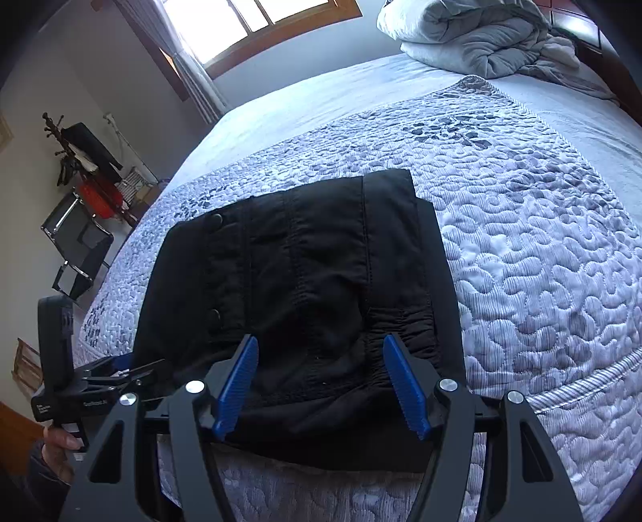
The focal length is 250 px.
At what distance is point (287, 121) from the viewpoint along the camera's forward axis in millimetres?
723

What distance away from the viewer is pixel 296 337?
0.138 meters

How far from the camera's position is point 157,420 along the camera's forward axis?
2.18 inches

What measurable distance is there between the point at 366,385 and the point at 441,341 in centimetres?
5.0

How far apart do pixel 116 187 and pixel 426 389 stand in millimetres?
2487

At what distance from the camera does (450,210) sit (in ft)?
0.727

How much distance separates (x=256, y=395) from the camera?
130mm

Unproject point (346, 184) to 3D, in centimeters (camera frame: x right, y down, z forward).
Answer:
(1.8, -6.1, 16.0)

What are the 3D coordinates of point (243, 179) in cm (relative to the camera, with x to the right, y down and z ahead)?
(-17.6, -21.5, 52.1)

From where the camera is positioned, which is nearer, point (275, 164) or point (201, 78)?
point (275, 164)

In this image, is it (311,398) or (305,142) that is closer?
(311,398)

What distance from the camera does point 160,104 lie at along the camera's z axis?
5.042ft

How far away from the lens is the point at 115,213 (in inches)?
63.69

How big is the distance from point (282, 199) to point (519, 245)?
21.1 cm

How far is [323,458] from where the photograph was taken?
0.384 ft

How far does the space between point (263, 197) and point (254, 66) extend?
1.991 metres
